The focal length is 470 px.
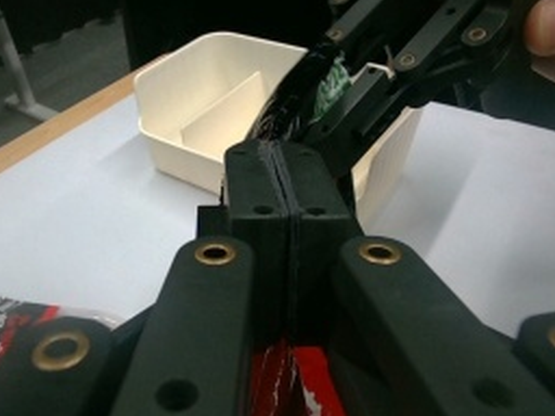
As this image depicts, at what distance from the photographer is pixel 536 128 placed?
510 millimetres

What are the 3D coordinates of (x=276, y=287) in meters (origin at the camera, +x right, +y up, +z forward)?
(0.000, -0.015, 0.088)

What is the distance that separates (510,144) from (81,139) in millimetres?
450

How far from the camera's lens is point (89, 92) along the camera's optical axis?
1.933 metres

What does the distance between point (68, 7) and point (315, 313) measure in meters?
2.661

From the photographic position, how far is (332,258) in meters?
0.086

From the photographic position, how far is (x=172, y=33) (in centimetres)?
150.3

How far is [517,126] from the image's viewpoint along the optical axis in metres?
0.512

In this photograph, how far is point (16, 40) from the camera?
2134 millimetres

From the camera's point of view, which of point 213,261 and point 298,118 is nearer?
point 213,261

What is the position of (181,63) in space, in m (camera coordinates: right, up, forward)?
(-0.096, 0.142, 0.456)

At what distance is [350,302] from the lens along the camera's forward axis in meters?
0.075

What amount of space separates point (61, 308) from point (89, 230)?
0.086 m

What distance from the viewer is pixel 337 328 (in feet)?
0.283

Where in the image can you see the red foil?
[300, 395]

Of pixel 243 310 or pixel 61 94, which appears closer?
pixel 243 310

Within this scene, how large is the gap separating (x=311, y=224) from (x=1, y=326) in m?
0.312

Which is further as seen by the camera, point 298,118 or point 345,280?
point 298,118
